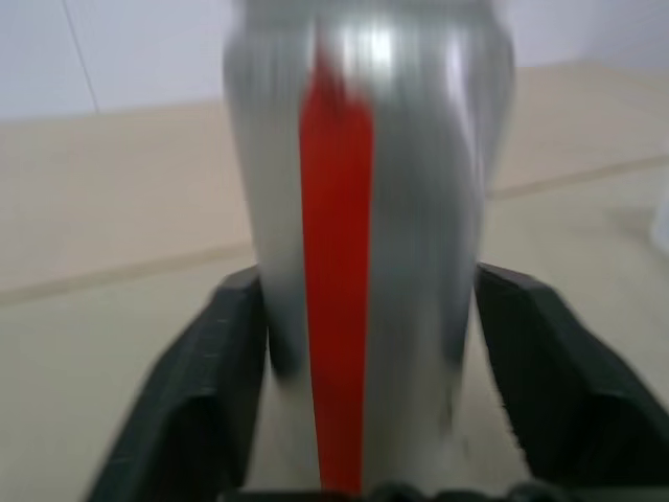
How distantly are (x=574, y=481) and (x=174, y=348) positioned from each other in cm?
6.9

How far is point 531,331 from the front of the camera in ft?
0.236

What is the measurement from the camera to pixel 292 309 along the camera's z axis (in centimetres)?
7.1

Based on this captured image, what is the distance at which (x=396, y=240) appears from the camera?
0.062m

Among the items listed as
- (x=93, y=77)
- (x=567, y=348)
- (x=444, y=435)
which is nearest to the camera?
(x=567, y=348)

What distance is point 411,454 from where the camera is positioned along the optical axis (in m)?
0.083

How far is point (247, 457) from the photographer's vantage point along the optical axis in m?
0.071

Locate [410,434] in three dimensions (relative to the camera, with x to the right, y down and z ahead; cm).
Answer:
(1.4, 3.6, 8.0)

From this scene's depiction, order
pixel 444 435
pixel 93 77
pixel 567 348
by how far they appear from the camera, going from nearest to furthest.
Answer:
pixel 567 348, pixel 444 435, pixel 93 77

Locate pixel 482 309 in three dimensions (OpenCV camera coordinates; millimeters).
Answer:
(32, 13, 91)

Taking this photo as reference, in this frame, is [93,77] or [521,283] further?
[93,77]

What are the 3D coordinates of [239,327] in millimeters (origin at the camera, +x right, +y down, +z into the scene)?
(-17, 13, 72)

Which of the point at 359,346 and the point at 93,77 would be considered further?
the point at 93,77

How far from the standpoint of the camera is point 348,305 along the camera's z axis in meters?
0.065

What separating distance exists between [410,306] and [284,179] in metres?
0.028

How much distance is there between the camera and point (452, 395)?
3.38 inches

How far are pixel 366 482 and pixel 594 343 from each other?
0.161 feet

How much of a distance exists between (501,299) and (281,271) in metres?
0.045

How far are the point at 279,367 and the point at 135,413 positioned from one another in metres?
0.029

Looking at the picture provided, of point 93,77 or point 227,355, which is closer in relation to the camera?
point 227,355

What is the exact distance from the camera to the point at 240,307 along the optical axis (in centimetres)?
7.6

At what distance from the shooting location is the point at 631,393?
0.061m
